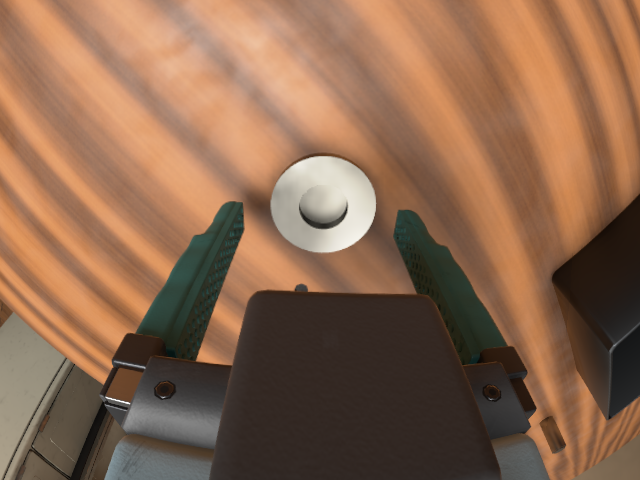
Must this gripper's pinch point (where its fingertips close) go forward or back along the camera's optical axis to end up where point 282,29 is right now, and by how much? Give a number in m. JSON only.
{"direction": "back", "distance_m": 0.029}

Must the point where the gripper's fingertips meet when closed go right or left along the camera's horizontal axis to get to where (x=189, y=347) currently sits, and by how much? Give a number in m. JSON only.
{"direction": "left", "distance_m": 0.039}

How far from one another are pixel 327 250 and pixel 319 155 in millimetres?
59

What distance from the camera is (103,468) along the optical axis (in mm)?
427

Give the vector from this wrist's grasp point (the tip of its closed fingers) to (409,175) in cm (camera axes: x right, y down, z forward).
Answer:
(5.2, -2.7, 1.2)

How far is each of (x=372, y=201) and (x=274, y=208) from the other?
0.06 m

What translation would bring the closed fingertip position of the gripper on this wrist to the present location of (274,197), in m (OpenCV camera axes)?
(-0.026, -0.013, 0.009)

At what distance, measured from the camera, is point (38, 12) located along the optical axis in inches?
4.44

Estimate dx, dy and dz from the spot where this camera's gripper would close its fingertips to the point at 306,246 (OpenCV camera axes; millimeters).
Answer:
(-8, 15, 26)

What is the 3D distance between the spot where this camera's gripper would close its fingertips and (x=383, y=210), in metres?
0.04

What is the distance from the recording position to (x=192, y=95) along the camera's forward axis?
0.15 metres

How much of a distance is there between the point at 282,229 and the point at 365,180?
0.184 feet

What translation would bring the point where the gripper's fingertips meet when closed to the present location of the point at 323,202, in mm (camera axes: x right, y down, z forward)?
(2, -11, 20)

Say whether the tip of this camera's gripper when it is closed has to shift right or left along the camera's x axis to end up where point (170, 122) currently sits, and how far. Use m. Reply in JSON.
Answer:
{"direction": "left", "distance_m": 0.086}

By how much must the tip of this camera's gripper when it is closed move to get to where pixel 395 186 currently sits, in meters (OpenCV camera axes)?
(0.044, -0.021, 0.015)

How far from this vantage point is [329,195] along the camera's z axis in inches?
7.33

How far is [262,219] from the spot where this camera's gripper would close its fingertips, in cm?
4.3

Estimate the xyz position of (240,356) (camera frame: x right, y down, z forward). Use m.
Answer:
(-0.010, 0.015, 0.038)

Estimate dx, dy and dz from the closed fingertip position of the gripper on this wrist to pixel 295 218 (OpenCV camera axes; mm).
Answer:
(-14, -2, 16)

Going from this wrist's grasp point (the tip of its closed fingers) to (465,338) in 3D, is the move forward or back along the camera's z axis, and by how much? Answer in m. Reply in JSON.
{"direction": "back", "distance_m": 0.083}
